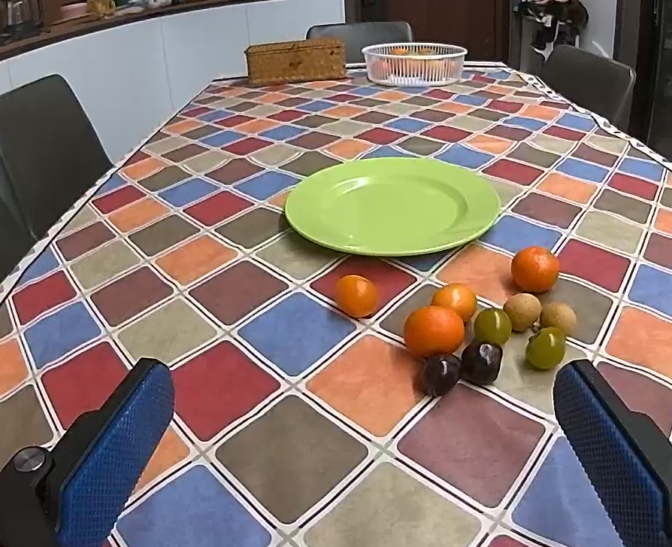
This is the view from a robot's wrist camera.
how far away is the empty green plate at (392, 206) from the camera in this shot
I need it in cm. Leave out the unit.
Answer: 48.5
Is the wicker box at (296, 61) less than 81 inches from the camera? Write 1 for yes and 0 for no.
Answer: 1
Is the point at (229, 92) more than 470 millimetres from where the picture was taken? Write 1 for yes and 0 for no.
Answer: 1
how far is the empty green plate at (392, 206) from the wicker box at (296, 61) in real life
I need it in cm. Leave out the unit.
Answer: 76.2
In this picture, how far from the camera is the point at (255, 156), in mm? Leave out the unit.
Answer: 663
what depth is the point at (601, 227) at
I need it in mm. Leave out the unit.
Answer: 429
